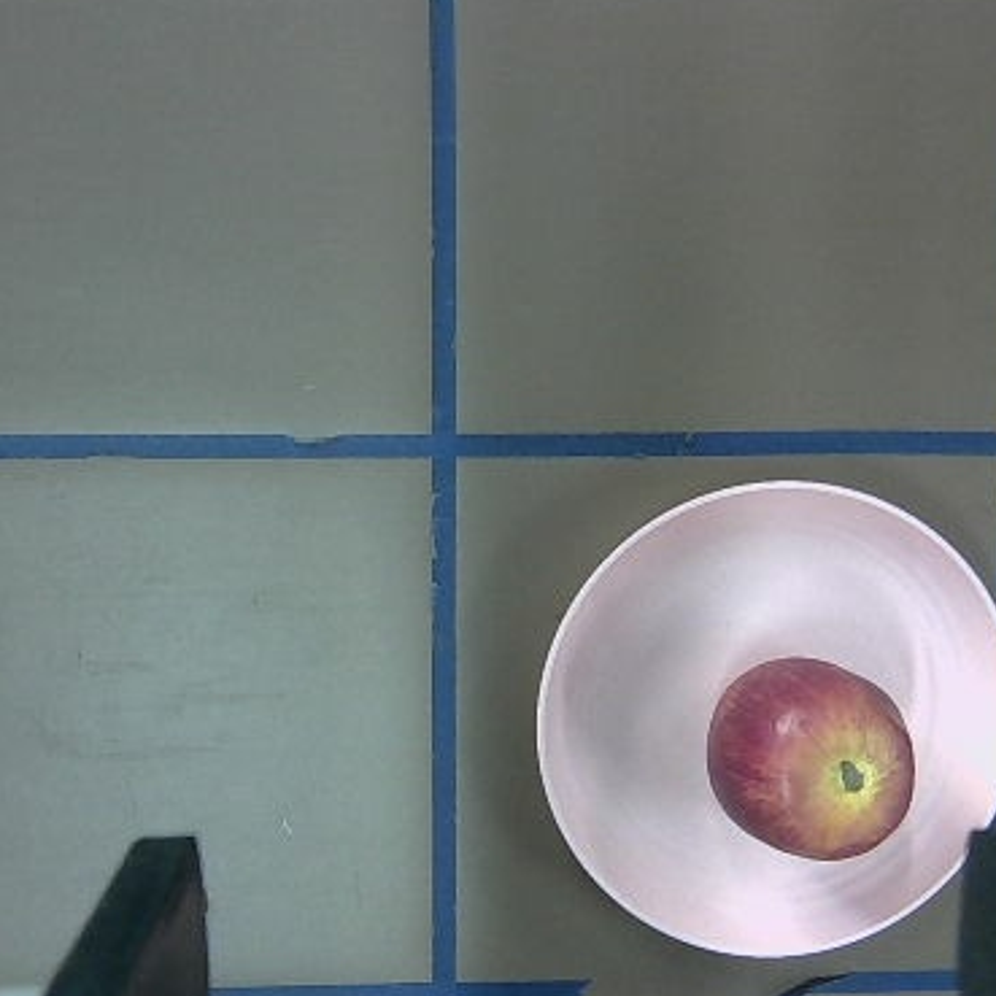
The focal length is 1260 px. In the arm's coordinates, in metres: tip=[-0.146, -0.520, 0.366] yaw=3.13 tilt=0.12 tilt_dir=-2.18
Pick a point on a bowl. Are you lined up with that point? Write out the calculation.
Bowl: at (751, 576)
Where the gripper would land: (480, 557)
Gap right in the picture ~ 0.112 m
Gap up in the picture ~ -0.009 m
Picture right, in the arm's axes = (cos(yaw), sin(yaw)) = (cos(3.13), sin(3.13)) = (-1.000, 0.012)
Picture up, in the arm's axes = (-sin(yaw), cos(yaw)) = (-0.012, -1.000)
Move = gap right * picture right + gap up * picture up = 0.112 * (-1.000, 0.012) + (-0.009) * (-0.012, -1.000) = (-0.112, 0.010) m
Goal = tip + move = (-0.146, -0.520) + (-0.112, 0.010) = (-0.258, -0.510) m
Distance to move = sqrt((-0.112)**2 + 0.010**2) = 0.112 m
Lined up (within 0.02 m)? 0.112 >= 0.02, so no
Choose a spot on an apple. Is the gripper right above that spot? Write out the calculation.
Apple: at (811, 767)
Where the gripper would land: (480, 557)
Gap right in the picture ~ 0.119 m
Gap up in the picture ~ -0.073 m
Picture right, in the arm's axes = (cos(yaw), sin(yaw)) = (cos(3.13), sin(3.13)) = (-1.000, 0.012)
Picture up, in the arm's axes = (-sin(yaw), cos(yaw)) = (-0.012, -1.000)
Move = gap right * picture right + gap up * picture up = 0.119 * (-1.000, 0.012) + (-0.073) * (-0.012, -1.000) = (-0.118, 0.074) m
Goal = tip + move = (-0.146, -0.520) + (-0.118, 0.074) = (-0.264, -0.446) m
Distance to move = sqrt((-0.118)**2 + 0.074**2) = 0.139 m
Lined up (within 0.02 m)? 0.139 >= 0.02, so no
